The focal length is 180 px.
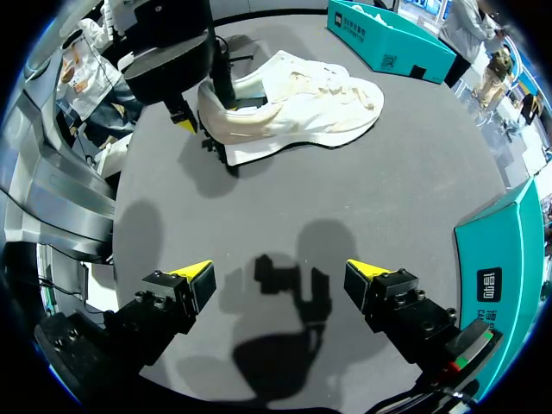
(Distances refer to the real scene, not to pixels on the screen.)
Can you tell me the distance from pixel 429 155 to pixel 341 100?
20.6cm

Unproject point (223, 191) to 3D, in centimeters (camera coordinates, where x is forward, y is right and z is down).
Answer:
(25.1, -8.0, -1.0)

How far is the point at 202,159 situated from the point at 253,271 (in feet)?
0.62

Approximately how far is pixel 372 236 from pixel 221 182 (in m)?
0.22

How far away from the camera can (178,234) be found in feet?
0.77

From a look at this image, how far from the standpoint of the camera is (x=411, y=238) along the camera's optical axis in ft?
0.68

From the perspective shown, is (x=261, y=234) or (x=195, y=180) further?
(x=195, y=180)

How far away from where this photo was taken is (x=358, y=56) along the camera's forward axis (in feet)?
1.19

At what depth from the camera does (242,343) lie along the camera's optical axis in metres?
0.18

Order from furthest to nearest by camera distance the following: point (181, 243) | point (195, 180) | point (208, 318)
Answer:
point (195, 180), point (181, 243), point (208, 318)

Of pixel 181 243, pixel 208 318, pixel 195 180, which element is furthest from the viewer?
pixel 195 180

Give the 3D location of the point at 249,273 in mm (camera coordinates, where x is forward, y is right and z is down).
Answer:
(211, -38, 94)

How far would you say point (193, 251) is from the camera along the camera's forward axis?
225mm

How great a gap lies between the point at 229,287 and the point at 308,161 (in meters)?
0.20

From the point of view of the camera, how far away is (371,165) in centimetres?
24.9

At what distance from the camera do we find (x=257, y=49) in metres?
0.40

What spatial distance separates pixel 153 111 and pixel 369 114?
0.47 metres

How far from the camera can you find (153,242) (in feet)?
0.76

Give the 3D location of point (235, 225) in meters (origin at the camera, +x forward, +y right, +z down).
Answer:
(0.234, -0.058, 0.036)

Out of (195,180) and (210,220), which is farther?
(195,180)

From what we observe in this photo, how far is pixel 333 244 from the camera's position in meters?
0.22

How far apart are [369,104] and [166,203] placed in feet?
1.13

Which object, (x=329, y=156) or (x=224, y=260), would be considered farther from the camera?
(x=329, y=156)
